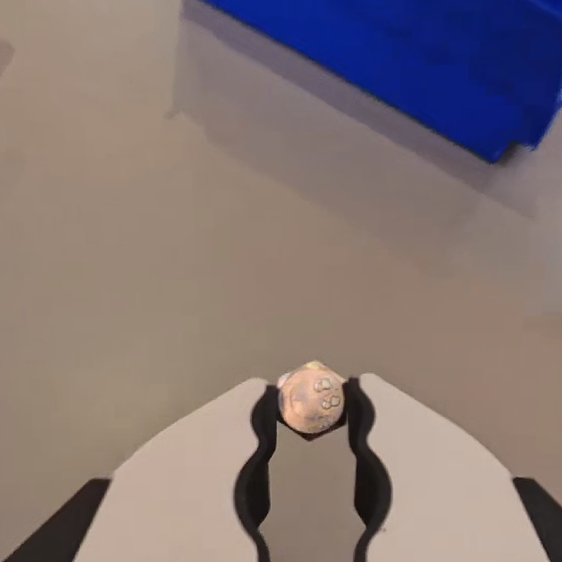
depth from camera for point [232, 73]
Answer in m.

About 0.440 metres.

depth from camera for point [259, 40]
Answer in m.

About 0.467 metres.

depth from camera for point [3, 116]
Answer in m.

About 0.383 metres.

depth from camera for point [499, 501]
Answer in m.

About 0.081 metres.

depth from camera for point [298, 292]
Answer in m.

About 0.332 metres.

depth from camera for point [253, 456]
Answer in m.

About 0.095 metres.

